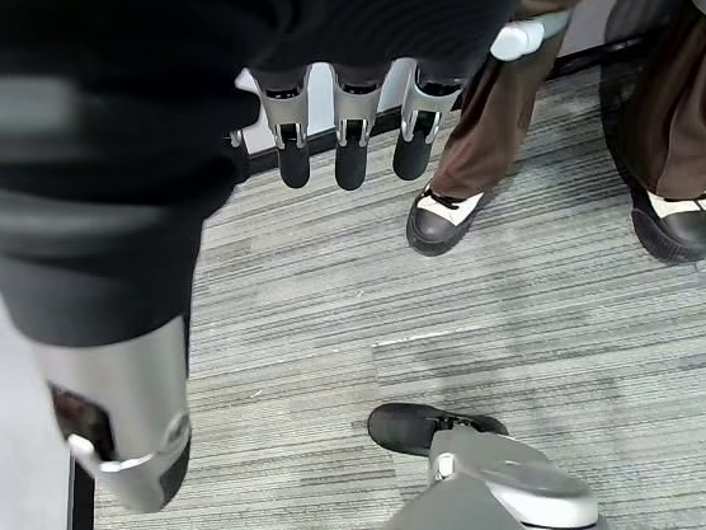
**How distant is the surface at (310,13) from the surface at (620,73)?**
71.4 cm.

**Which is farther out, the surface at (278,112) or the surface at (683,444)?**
The surface at (683,444).

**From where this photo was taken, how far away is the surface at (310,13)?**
6.5 cm.

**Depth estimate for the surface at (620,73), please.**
61.9 cm.

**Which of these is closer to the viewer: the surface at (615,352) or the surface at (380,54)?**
The surface at (380,54).

